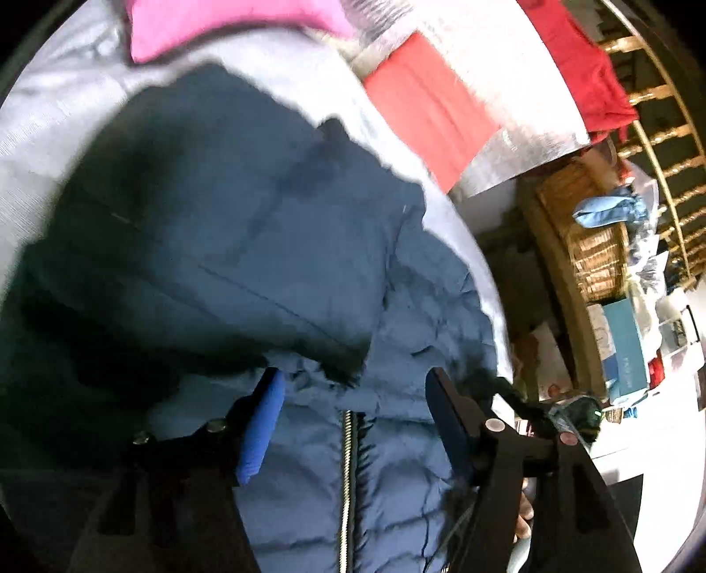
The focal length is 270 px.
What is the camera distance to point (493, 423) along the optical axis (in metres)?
0.074

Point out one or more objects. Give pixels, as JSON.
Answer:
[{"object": "wicker basket", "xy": [591, 246]}, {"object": "navy quilted puffer jacket", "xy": [247, 246]}, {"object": "light grey sheet", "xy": [48, 115]}]

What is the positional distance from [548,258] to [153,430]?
90.7 cm

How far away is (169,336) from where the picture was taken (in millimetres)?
111

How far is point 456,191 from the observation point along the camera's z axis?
2.947 ft

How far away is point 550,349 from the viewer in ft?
2.516

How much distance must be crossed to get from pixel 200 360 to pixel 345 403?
99mm

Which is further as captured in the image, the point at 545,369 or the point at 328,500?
the point at 545,369

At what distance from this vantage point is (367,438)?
18.5 cm

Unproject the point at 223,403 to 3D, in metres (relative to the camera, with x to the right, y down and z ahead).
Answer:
(-0.066, 0.052, 0.122)

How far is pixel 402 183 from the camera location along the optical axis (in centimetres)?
29.3

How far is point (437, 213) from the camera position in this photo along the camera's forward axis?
51.5 cm

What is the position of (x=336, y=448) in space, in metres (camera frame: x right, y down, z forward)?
(-0.010, 0.100, 0.168)

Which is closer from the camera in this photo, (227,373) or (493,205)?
(227,373)

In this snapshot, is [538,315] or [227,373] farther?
[538,315]

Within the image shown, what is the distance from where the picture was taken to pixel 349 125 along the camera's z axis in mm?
367

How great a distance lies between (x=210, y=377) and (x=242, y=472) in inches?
2.84

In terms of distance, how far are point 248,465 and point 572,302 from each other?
2.549 feet
